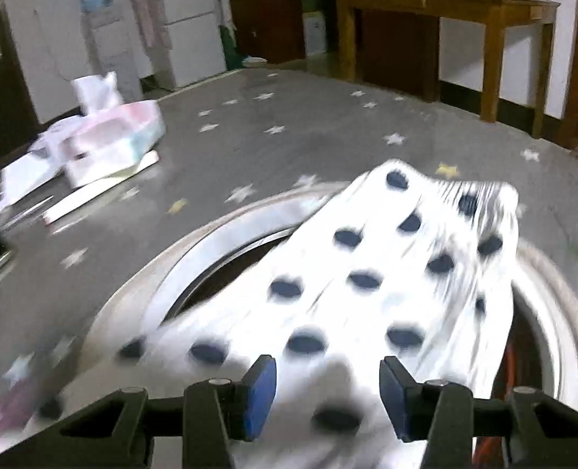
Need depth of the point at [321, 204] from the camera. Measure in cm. approx. 32.1 centimetres
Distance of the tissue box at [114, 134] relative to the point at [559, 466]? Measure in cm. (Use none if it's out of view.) approx. 42.1 centimetres
